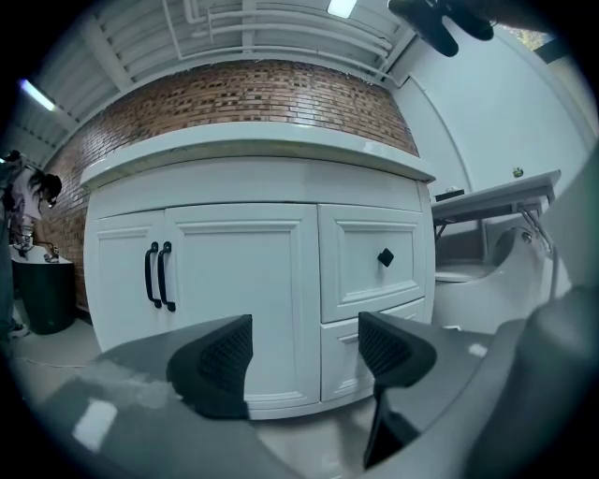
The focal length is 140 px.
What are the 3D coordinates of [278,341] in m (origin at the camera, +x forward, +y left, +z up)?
(0.221, 0.041, -0.181)

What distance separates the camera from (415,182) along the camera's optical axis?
310 millimetres

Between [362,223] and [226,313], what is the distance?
30.4 cm

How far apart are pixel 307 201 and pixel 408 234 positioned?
0.829 ft

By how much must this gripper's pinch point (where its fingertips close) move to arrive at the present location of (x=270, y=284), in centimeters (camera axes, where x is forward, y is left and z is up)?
(11.9, 6.1, -2.2)

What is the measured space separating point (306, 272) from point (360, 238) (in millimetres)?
126

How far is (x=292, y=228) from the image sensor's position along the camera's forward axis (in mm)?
243

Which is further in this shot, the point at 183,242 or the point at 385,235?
the point at 385,235

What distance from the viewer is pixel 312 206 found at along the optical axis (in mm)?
251

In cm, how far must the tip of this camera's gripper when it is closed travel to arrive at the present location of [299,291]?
13.0

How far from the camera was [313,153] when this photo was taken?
24.8 centimetres

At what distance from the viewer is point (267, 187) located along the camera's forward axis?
241 mm

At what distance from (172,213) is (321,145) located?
0.993 feet

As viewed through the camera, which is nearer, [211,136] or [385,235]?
[211,136]

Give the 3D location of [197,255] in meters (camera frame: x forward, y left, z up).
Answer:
(0.211, 0.178, -0.027)

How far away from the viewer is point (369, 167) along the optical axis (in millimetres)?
286

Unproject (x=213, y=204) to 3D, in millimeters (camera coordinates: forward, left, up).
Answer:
(226, 157, 65)

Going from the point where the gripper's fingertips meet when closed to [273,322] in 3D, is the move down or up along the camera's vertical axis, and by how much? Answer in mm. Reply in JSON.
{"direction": "down", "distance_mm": 90}

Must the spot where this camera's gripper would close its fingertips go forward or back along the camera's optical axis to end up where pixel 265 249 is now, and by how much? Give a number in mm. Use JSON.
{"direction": "forward", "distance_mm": 123}

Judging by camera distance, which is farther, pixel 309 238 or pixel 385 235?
pixel 385 235

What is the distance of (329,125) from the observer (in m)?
0.821

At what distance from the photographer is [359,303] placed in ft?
0.822

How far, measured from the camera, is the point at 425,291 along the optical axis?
288 millimetres

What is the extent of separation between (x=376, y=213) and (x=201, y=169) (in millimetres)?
361

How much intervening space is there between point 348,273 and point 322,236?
0.087 meters
